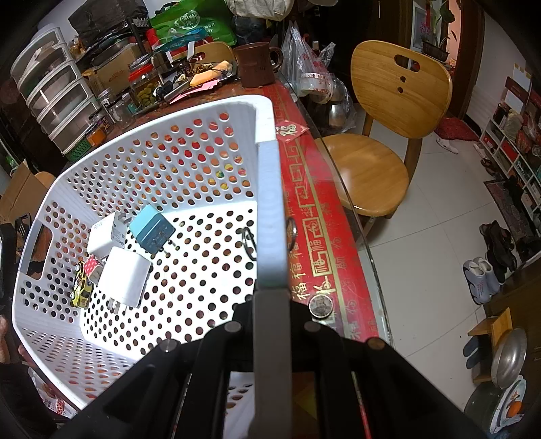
Depth-wise, which is further back, the spot at pixel (x=181, y=100) or the teal plug at (x=152, y=228)?
Answer: spot at pixel (x=181, y=100)
Distance of the white basket at (x=203, y=142) from the lens? Answer in meters. A rough figure will do. Just the number.
Answer: 0.17
Please report the distance between the lens and the spot at pixel (x=145, y=142). Answer in meters. A rough figure will do. Just the number.
Answer: 0.16
Which one is less deep in the scene, the spot at pixel (x=314, y=186) or the spot at pixel (x=214, y=316)?
Answer: spot at pixel (x=214, y=316)
Can you tell me whether the spot at pixel (x=316, y=77) or the spot at pixel (x=250, y=291) is closer to the camera?
Answer: spot at pixel (x=250, y=291)
